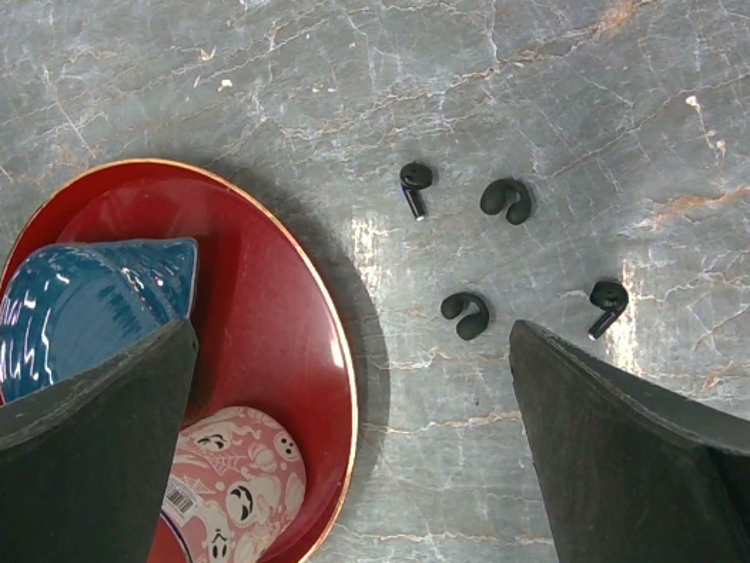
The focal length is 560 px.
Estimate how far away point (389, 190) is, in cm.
32.6
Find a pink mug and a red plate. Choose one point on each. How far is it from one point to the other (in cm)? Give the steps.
Pink mug: at (238, 478), depth ≈ 29.5 cm
Red plate: at (273, 347), depth ≈ 35.8 cm
Offset in the image plane ≈ 6.0 cm
Depth offset = 35.8 - 29.5 = 6.3 cm
Straight-line distance = sqrt(offset in the image plane^2 + depth offset^2) = sqrt(6.0^2 + 6.3^2) = 8.7 cm
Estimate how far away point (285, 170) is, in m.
0.35
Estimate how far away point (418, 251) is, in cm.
32.3
